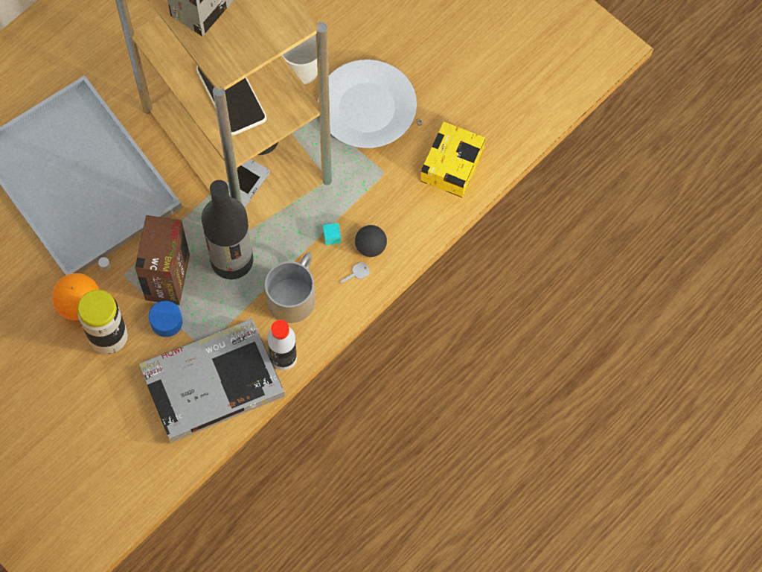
The estimated depth of the box at <452, 159> from the camera is 10 ft.
In this image, the depth of the card at <250, 179> is roughly 10 ft.
The distance between the lens and point <14, 42> is 10 ft.
From the viewpoint of this photo, the mug at <291, 290> is 10 ft away.
From where the picture was taken, point <53, 234> is about 10 ft away.
